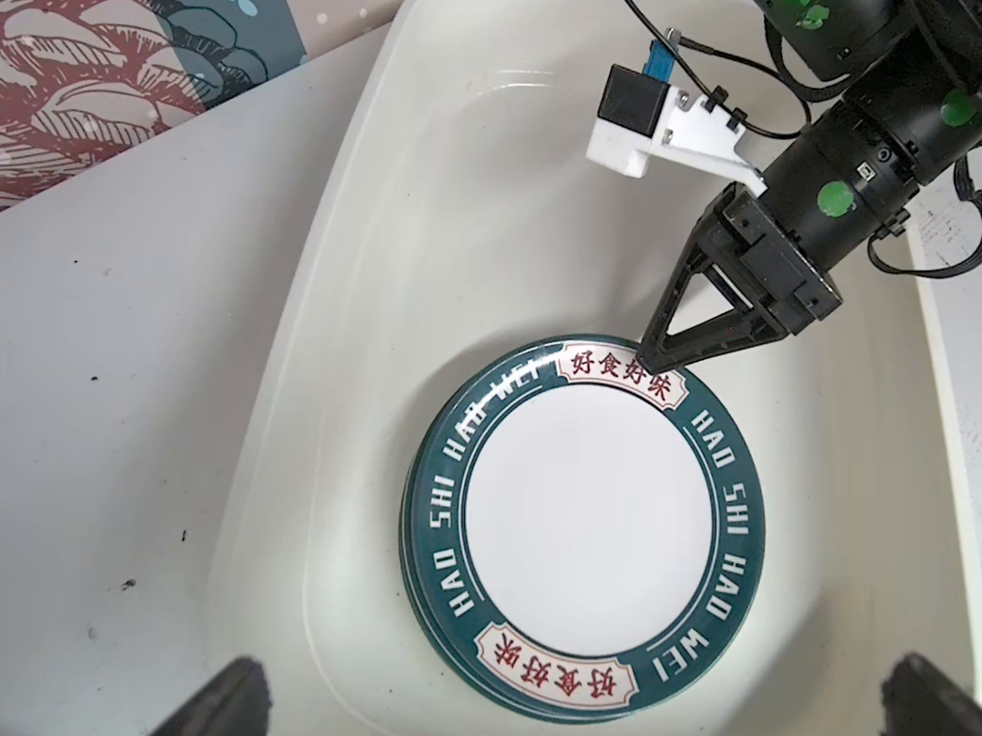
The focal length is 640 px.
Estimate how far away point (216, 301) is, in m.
0.403
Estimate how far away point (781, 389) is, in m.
0.410
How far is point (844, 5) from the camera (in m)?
0.258
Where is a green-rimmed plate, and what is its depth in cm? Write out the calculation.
Pixel: (581, 503)
Endpoints: (418, 451), (745, 612)
Size in pixels = sqrt((745 - 418)^2 + (612 - 451)^2) = 364 px
Actual size: about 18.3 cm
Distance from the camera = focal length * actual size / size in pixels = 640 * 18.3 / 364 = 32.2 cm
